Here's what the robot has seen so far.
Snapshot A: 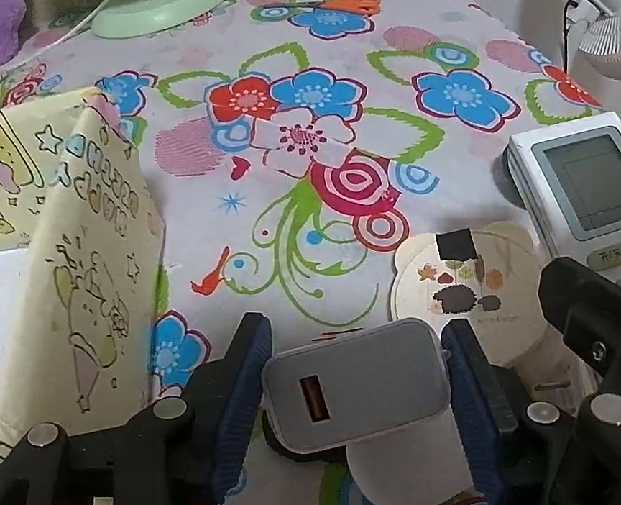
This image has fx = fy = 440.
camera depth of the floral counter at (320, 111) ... 30.1 centimeters
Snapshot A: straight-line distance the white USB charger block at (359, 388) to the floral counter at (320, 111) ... 23.4 centimeters
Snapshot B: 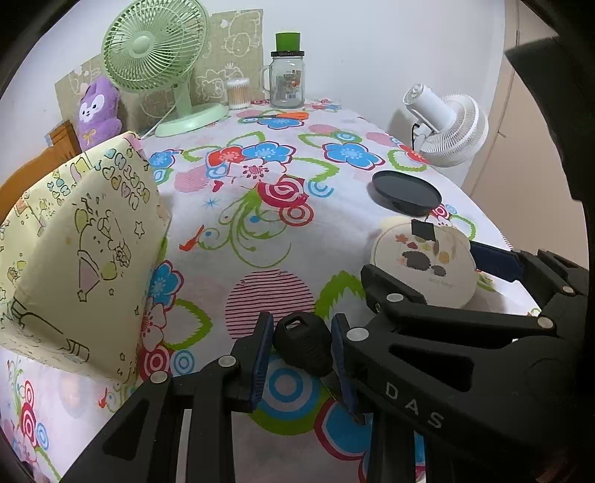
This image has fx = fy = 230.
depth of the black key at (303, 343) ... 11.4 centimeters
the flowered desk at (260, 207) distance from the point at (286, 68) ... 38.4 centimeters
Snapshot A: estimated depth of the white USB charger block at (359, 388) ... 10.9 centimeters
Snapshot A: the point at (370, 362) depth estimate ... 10.9 centimeters
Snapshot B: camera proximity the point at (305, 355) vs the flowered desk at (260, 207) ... the point at (305, 355)
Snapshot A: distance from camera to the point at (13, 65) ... 41.4 centimeters
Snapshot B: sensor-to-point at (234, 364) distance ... 7.6 centimeters
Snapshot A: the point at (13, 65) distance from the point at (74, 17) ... 11.9 centimeters
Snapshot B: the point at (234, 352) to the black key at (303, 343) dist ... 4.0 centimeters
